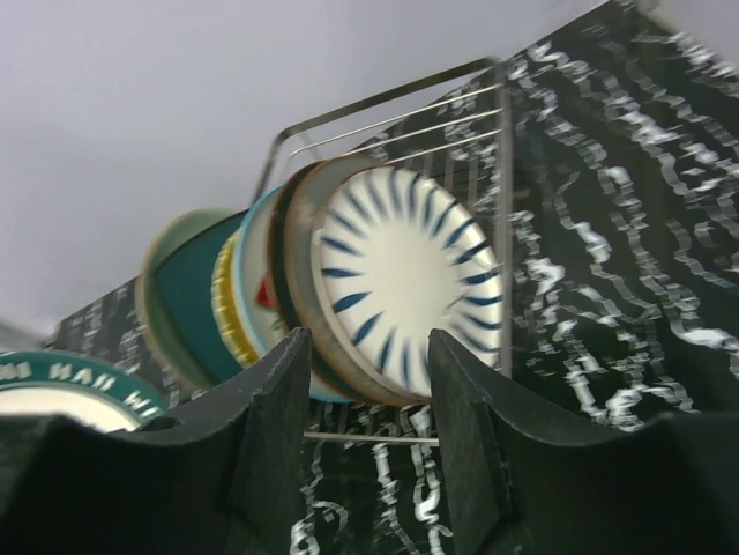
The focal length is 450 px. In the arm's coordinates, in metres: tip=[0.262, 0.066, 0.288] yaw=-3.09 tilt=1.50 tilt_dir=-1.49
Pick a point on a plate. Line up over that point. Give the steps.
Plate: pixel (404, 260)
Going straight down, the gripper lands at: (544, 492)
Error right in the picture ≈ -0.055 m
Error up in the picture ≈ 0.170 m
Picture right, in the arm's axes = (cos(yaw), sin(yaw)) = (cos(-3.09), sin(-3.09)) = (-0.999, -0.052)
Picture up, in the arm's axes = (-sin(yaw), cos(yaw)) = (0.052, -0.999)
Move = error right × picture right + error up × picture up = -0.055 × (-0.999, -0.052) + 0.170 × (0.052, -0.999) = (0.064, -0.167) m
New position = tip + move = (0.262, 0.066) + (0.064, -0.167) = (0.326, -0.101) m
Length of the move = √(0.064² + (-0.167)²) = 0.179 m
Lined up already (within 0.02 m)? 0.179 ≥ 0.02, so no
